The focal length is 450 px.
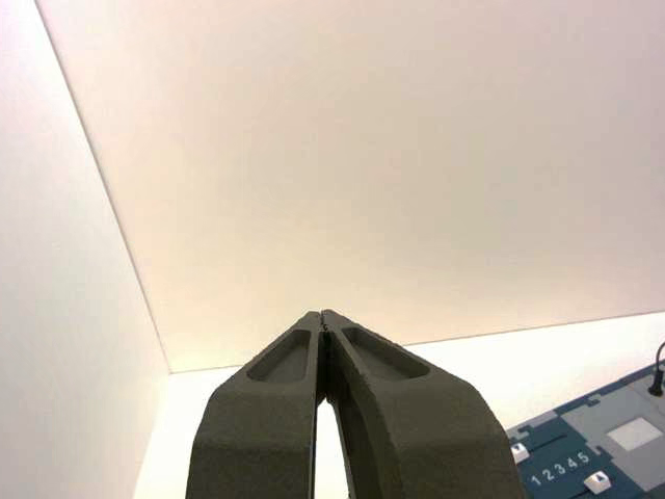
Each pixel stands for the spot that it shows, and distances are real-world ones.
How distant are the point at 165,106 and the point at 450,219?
1.380ft

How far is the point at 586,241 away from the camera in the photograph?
69.6 cm

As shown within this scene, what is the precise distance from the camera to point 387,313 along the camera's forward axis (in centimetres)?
73.4

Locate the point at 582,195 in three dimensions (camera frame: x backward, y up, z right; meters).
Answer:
(-0.662, 0.075, 0.348)

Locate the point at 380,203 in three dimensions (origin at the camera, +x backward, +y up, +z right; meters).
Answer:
(-0.644, 0.065, 0.066)

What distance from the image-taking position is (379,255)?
2.241ft

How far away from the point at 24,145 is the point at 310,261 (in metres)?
0.40

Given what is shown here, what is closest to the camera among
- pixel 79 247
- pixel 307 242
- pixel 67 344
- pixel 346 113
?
pixel 67 344

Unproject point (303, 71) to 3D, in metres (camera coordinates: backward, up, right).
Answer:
(-0.557, 0.221, -0.036)

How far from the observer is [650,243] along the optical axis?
70.7 centimetres

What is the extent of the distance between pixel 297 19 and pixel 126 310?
455 millimetres

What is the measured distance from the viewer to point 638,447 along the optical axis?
490 mm

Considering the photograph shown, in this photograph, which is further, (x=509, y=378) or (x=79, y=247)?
(x=509, y=378)

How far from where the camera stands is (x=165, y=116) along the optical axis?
569 mm

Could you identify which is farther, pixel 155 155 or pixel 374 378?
pixel 155 155

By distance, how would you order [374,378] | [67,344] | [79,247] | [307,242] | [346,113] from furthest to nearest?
1. [307,242]
2. [346,113]
3. [79,247]
4. [67,344]
5. [374,378]

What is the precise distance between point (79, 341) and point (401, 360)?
0.51m

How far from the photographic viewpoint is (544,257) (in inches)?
27.70

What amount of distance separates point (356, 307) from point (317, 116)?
30.5cm

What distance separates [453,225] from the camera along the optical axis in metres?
0.67

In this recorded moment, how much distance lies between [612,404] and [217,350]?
0.56 meters

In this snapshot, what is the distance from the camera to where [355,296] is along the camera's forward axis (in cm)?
71.5

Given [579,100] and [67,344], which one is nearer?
[67,344]
